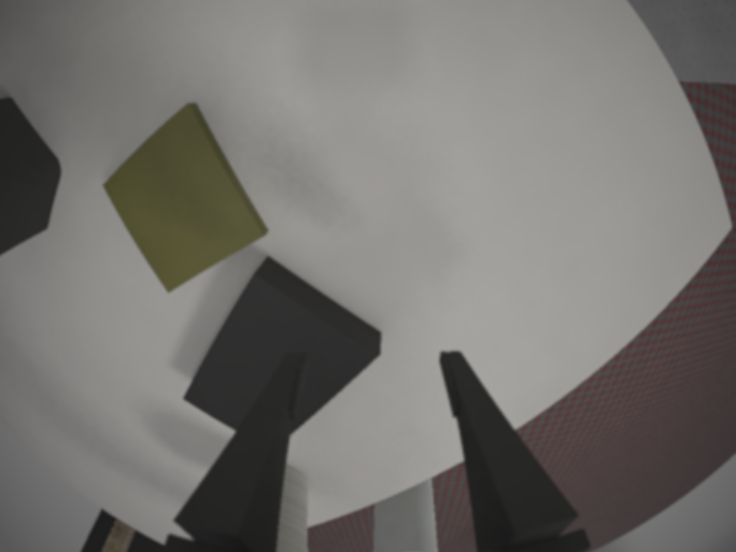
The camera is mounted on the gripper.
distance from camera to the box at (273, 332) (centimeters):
16
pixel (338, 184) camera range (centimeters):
15
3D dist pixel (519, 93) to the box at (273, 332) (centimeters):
17
